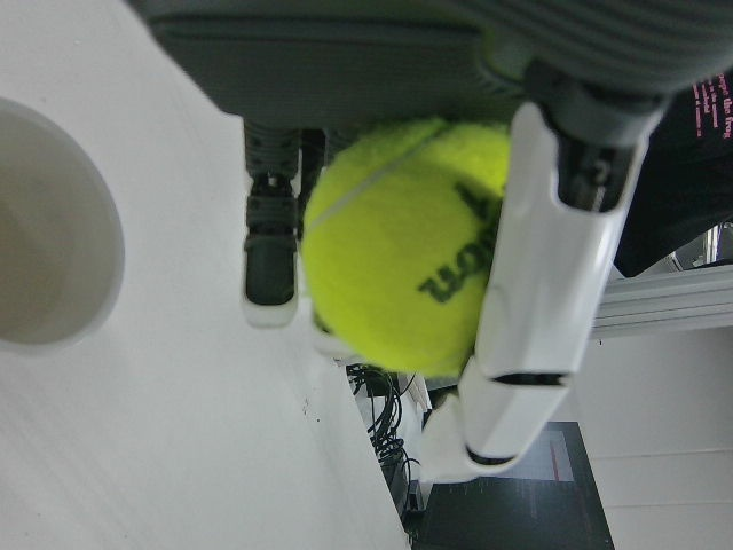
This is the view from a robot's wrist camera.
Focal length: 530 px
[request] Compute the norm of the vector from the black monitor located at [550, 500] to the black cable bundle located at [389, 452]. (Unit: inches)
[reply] About 12.4 in.
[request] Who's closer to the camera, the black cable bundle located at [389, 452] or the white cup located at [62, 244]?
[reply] The white cup, it seems.
